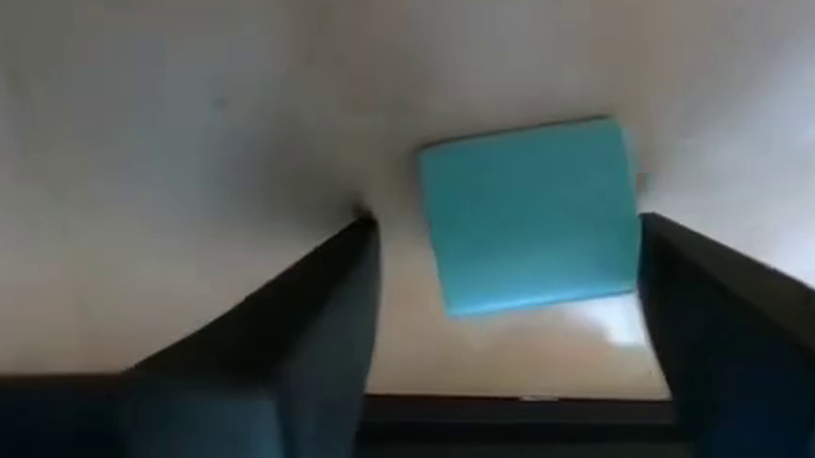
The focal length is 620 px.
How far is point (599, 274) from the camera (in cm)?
9.2
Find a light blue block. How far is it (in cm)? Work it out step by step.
Location: (525, 215)
Edge pixels: (429, 232), (634, 202)
Size in the image = √((634 − 429)² + (232 − 202)²) = 207 px
True size ≈ 3.0 cm
Depth = focal length × true size ÷ size in the image = 620 × 3.0 ÷ 207 = 9.0 cm
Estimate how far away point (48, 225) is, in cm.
9.7
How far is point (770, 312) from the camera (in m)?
0.069
